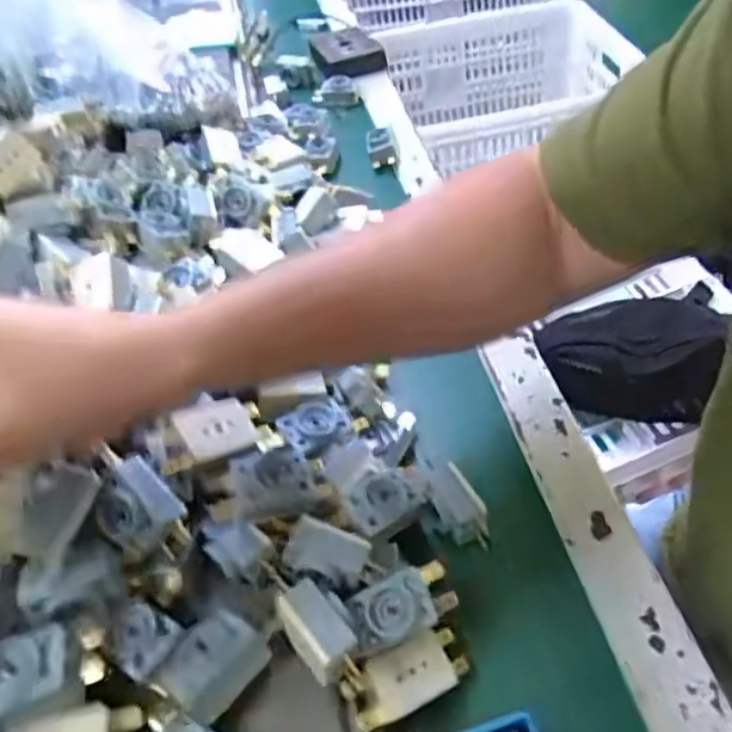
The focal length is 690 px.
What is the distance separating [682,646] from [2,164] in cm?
48.5

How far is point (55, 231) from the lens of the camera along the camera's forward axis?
0.448 metres

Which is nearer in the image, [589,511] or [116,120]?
[589,511]

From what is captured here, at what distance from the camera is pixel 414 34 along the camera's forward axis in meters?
1.230

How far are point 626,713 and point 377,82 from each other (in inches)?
25.07

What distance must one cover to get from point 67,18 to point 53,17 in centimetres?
1.4

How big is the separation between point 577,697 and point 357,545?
0.407 ft

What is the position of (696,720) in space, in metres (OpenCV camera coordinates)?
(0.150, 0.161, 0.305)

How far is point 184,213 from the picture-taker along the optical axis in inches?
19.31

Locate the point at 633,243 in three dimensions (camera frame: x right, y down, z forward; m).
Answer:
(0.132, -0.061, 0.323)

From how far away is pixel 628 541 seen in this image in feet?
1.199

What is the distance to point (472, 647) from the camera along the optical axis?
342 mm

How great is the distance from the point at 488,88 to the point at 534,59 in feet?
0.347

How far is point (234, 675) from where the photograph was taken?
30.9 centimetres

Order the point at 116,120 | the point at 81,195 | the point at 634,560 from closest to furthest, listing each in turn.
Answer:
the point at 634,560 → the point at 81,195 → the point at 116,120

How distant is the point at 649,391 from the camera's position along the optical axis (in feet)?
2.150

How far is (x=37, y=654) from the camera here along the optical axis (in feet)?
1.007

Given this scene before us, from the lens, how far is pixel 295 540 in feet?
1.111

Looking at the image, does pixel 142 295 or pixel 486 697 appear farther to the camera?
pixel 142 295

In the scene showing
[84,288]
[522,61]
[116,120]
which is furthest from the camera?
[522,61]

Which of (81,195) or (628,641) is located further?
(81,195)

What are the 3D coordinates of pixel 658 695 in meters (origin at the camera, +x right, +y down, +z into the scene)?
(0.137, 0.153, 0.314)

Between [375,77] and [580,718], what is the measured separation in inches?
25.47
